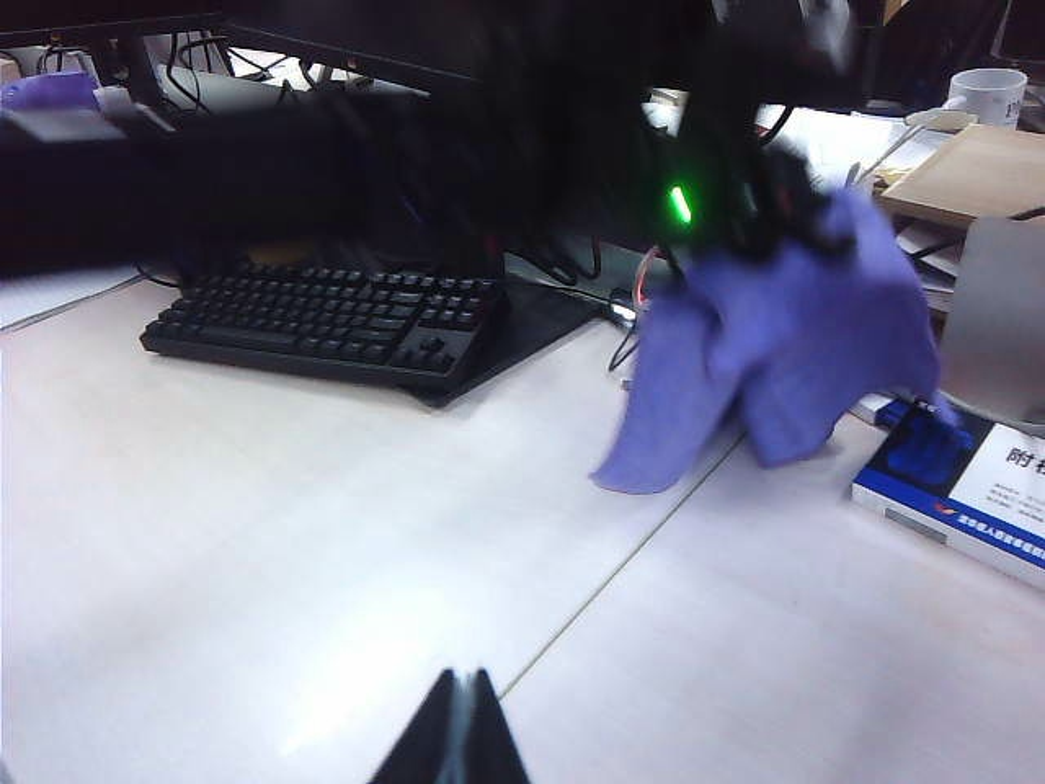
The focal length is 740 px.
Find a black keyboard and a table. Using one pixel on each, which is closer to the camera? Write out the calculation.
Black keyboard: at (329, 319), depth ≈ 71.4 cm
Table: at (247, 541), depth ≈ 54.8 cm
Compare the depths: 54.8 < 71.4
Answer: table
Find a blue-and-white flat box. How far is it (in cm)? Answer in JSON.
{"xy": [964, 492], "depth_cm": 48.0}
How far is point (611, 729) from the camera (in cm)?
40.5
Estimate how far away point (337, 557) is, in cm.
52.5
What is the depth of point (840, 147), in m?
0.761
